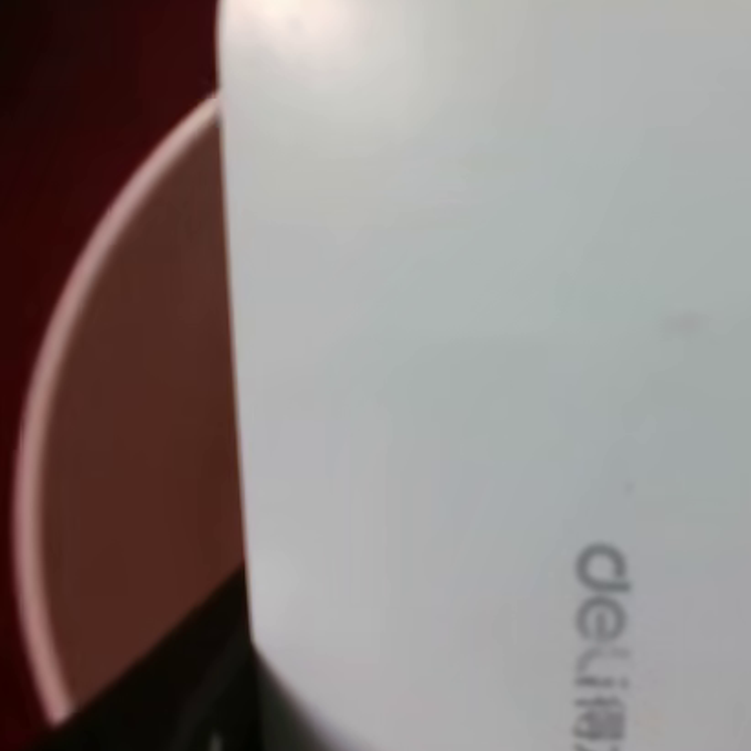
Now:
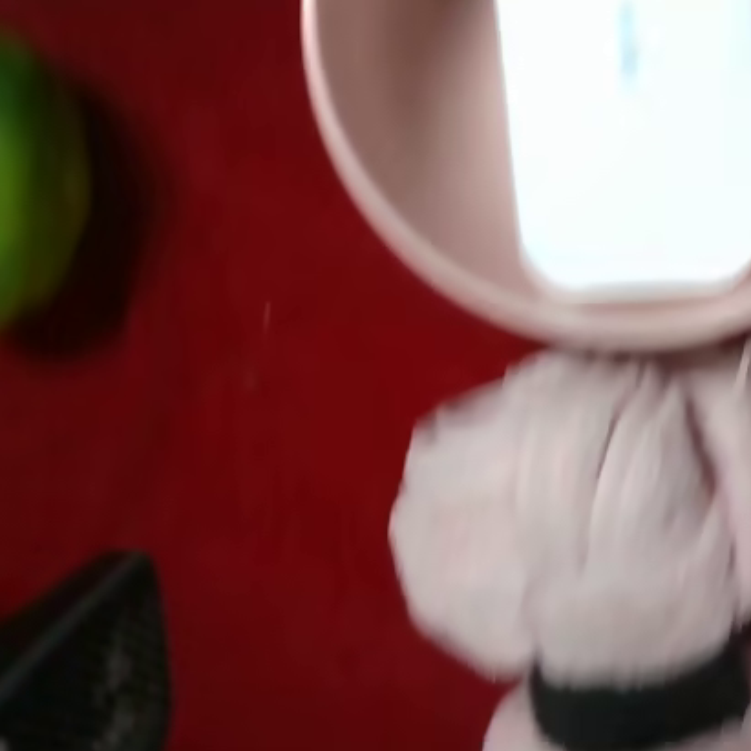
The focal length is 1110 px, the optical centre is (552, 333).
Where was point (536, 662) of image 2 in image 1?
out of view
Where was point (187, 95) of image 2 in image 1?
out of view
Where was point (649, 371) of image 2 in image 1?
out of view
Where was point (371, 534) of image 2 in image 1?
out of view
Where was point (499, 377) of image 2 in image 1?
out of view
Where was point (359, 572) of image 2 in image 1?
out of view
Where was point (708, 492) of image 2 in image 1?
out of view
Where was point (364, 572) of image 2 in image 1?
out of view
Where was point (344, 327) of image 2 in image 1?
out of view
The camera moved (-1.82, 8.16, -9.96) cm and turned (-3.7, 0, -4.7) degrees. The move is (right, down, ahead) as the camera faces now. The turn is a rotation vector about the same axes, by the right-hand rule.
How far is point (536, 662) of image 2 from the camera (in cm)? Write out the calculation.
Same point in image 1: out of view, so can't triangulate
Depth ≈ 27.7 cm
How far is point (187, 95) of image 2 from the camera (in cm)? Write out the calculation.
Same point in image 1: out of view, so can't triangulate
Depth ≈ 32.4 cm
